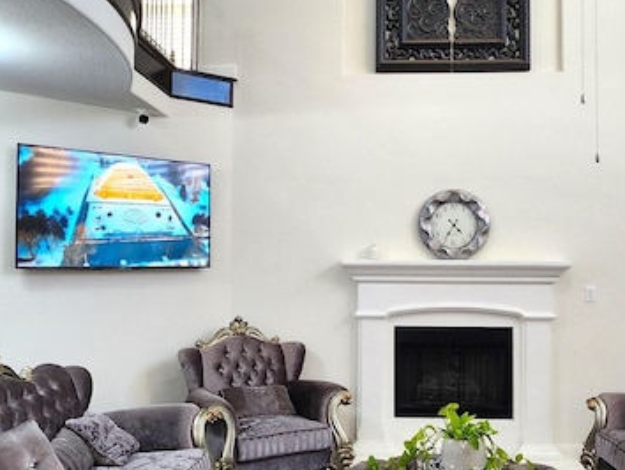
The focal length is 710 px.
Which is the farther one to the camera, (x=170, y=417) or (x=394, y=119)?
(x=394, y=119)

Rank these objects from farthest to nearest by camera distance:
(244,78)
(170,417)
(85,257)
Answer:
1. (244,78)
2. (85,257)
3. (170,417)

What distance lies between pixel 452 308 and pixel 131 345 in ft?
8.27

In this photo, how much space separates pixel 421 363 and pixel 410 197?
4.49 ft

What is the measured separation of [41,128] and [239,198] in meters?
1.61

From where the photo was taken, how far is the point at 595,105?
571cm

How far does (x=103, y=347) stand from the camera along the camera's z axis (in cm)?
533

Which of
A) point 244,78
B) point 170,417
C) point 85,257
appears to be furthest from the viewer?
point 244,78

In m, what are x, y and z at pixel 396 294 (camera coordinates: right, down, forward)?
(0.68, 0.48, 5.72)

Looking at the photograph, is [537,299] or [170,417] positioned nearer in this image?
[170,417]

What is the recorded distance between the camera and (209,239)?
5.78m

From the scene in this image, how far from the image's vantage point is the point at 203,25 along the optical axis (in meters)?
6.08

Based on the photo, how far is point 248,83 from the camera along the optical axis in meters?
6.00

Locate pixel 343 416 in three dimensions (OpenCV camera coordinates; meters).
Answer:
(0.26, 1.48, 5.81)

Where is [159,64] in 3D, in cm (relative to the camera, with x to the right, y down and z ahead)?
(-111, -125, 526)

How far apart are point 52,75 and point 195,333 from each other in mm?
2280

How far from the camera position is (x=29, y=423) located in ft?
11.1

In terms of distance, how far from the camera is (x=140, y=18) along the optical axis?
4590 mm

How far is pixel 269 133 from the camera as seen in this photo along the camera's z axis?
596 centimetres

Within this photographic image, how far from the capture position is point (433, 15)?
5938 mm

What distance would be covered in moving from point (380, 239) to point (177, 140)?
1814 mm

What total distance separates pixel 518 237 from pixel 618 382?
141 centimetres
